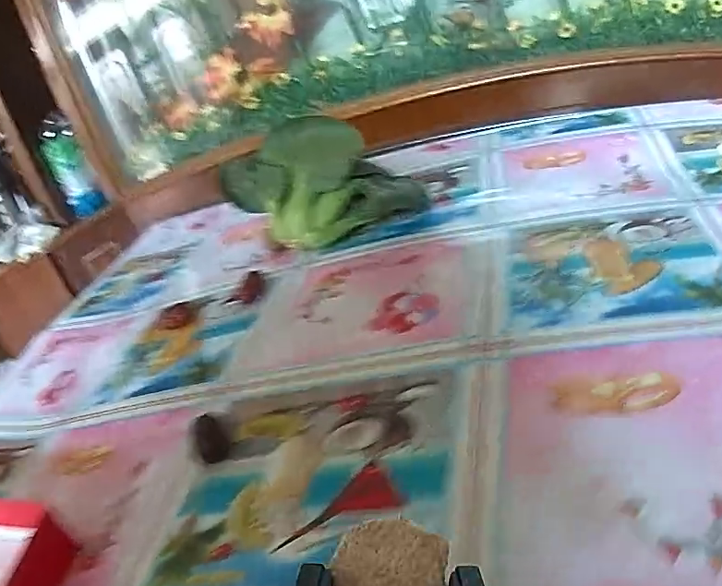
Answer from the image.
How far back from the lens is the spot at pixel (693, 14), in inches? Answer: About 40.8 inches
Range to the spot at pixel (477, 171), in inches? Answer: About 18.9 inches
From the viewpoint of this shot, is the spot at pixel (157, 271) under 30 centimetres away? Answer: No
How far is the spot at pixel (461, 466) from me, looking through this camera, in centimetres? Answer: About 20.2 centimetres
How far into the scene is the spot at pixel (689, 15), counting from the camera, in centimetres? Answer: About 104.2 centimetres
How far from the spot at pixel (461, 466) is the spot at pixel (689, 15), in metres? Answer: About 1.318 metres
